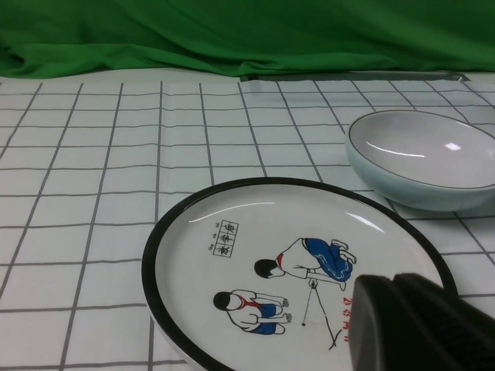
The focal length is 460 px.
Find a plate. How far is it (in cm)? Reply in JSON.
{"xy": [261, 248], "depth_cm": 32.2}
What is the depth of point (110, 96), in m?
0.533
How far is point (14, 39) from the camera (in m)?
0.588
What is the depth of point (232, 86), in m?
0.565
